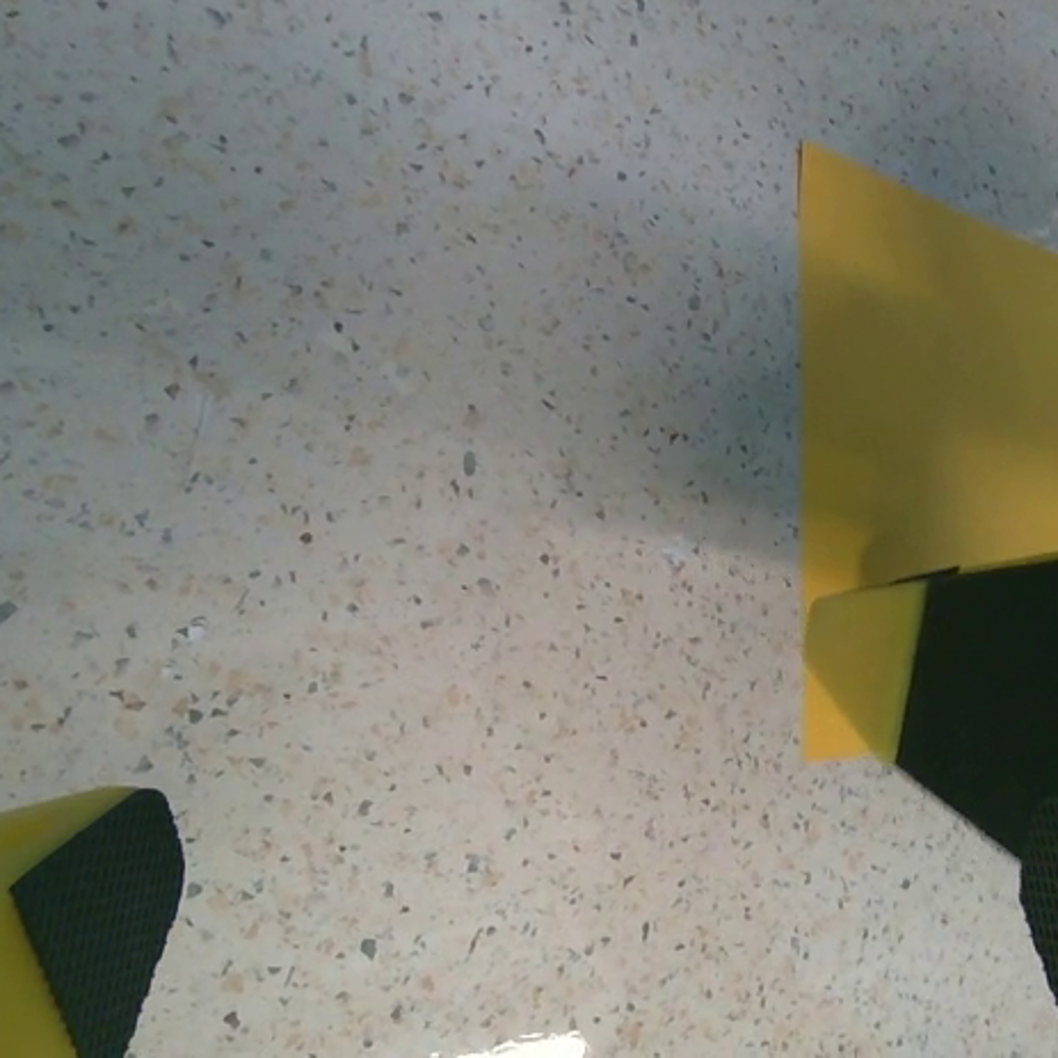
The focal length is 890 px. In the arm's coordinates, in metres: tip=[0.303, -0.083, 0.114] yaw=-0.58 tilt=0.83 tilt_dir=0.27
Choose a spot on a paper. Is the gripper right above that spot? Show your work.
Paper: at (954, 396)
Going straight down, the gripper lands at: (296, 728)
Error right in the image ≈ 0.226 m
Error up in the image ≈ 0.100 m
Image right, in the arm's axes = (cos(yaw), sin(yaw)) = (cos(-0.58), sin(-0.58)) = (0.836, -0.548)
Image up, in the arm's axes = (-sin(yaw), cos(yaw)) = (0.548, 0.836)
Move = error right × image right + error up × image up = 0.226 × (0.836, -0.548) + 0.100 × (0.548, 0.836) = (0.244, -0.040) m
New position = tip + move = (0.303, -0.083) + (0.244, -0.040) = (0.547, -0.123) m
Length of the move = √(0.244² + (-0.040)²) = 0.247 m
Lined up (within 0.02 m)? 0.247 ≥ 0.02, so no
